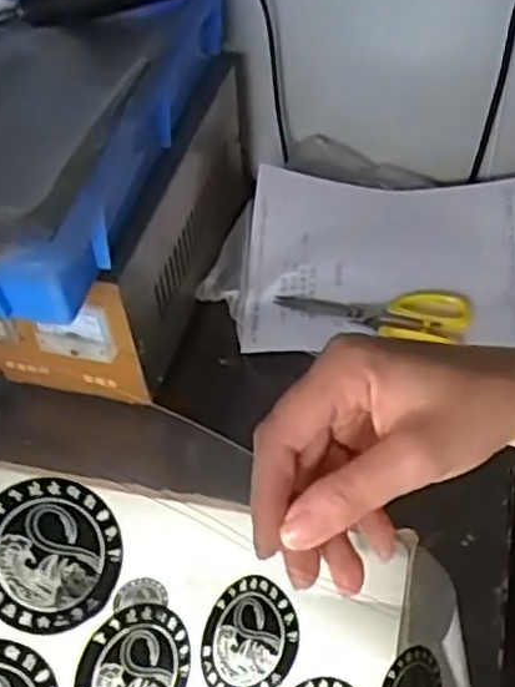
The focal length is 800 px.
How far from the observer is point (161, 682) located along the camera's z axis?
0.233m

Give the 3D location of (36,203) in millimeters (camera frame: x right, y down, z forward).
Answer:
(-138, -87, 520)

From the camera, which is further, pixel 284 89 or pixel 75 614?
pixel 284 89

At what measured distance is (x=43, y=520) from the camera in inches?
8.62

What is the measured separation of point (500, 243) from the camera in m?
0.803

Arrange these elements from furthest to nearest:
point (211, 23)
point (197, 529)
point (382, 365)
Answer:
point (211, 23), point (197, 529), point (382, 365)

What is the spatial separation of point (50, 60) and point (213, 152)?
0.549 feet

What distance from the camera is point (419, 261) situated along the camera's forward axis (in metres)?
0.811

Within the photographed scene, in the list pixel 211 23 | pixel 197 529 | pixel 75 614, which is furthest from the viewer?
pixel 211 23

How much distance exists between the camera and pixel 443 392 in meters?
0.278

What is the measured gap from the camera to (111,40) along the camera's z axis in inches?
29.97

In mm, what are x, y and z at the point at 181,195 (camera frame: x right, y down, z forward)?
(-74, -145, 810)

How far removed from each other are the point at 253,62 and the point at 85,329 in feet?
1.093

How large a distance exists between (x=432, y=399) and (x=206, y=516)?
40.0 cm

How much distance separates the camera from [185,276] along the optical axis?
0.838 meters

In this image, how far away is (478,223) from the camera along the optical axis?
809 millimetres

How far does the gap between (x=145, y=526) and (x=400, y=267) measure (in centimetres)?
36.9

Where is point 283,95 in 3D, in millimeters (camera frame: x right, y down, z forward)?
(27, -244, 815)

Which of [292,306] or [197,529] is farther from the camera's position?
[292,306]

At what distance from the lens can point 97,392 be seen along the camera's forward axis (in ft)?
2.289

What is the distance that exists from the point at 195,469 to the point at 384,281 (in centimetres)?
27.6

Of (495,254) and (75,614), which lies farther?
(495,254)

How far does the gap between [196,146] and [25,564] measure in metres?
0.637
